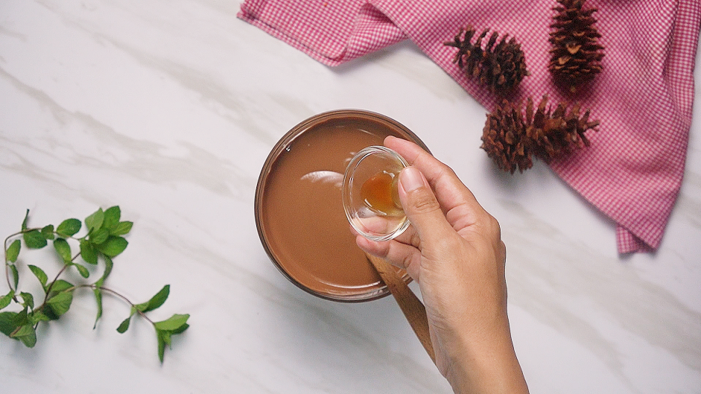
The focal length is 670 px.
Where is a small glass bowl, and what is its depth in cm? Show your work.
Location: (375, 194)
Opposite edges: (371, 146), (378, 240)
Size in the image = sqrt((378 - 371)^2 + (240 - 146)^2) = 94 px
Physical size ≈ 7.6 cm
Depth = focal length * physical size / size in the image = 670 * 7.6 / 94 = 54.2 cm
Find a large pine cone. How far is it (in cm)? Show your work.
Location: (533, 133)
Opposite edges: (483, 142), (597, 123)
Size in the image = sqrt((597 - 483)^2 + (142 - 123)^2) = 116 px
Physical size ≈ 10.0 cm
Depth = focal length * physical size / size in the image = 670 * 10.0 / 116 = 57.8 cm
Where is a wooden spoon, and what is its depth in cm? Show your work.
Location: (405, 302)
Opposite edges: (366, 253), (435, 362)
Size in the image = sqrt((435 - 366)^2 + (362 - 253)^2) = 129 px
Physical size ≈ 10.6 cm
Depth = focal length * physical size / size in the image = 670 * 10.6 / 129 = 55.1 cm
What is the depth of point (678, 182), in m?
0.602
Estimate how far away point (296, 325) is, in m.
0.611
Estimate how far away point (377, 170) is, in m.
0.539
